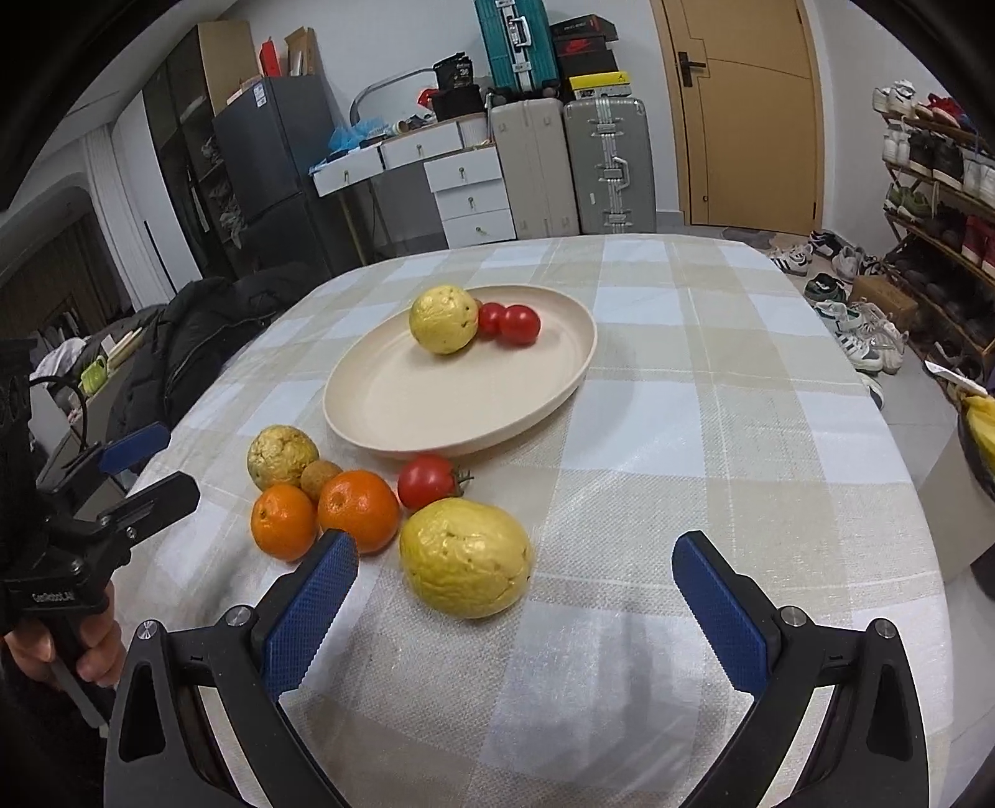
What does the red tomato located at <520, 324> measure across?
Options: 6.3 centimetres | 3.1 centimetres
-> 3.1 centimetres
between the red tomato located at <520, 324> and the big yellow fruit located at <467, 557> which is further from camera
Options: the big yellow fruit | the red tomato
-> the red tomato
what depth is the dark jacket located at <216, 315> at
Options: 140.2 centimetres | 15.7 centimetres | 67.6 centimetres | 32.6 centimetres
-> 67.6 centimetres
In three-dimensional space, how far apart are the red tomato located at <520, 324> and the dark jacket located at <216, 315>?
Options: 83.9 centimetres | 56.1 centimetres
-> 83.9 centimetres
